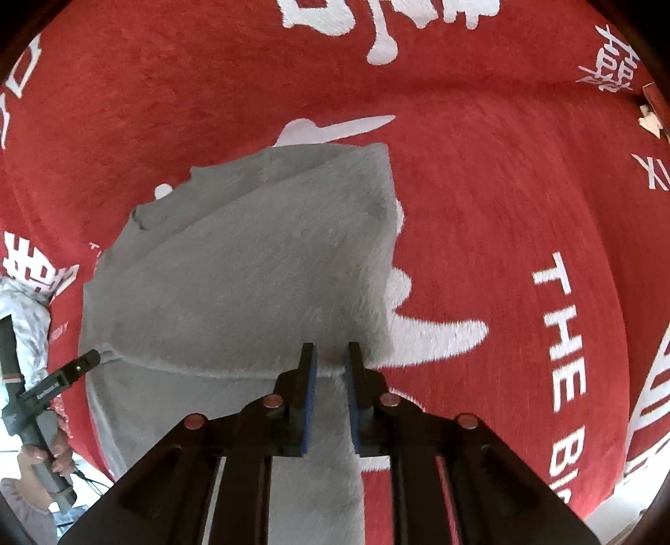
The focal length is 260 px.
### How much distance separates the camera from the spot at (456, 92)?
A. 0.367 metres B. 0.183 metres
B

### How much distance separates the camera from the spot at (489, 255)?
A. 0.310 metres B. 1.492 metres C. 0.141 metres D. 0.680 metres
C

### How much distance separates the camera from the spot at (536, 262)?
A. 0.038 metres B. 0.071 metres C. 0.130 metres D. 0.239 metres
C

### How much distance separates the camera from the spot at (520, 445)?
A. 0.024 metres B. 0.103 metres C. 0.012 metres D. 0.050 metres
B

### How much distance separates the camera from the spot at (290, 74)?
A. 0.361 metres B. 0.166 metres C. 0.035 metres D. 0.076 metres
B

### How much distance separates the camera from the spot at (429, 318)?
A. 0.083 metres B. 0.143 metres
B

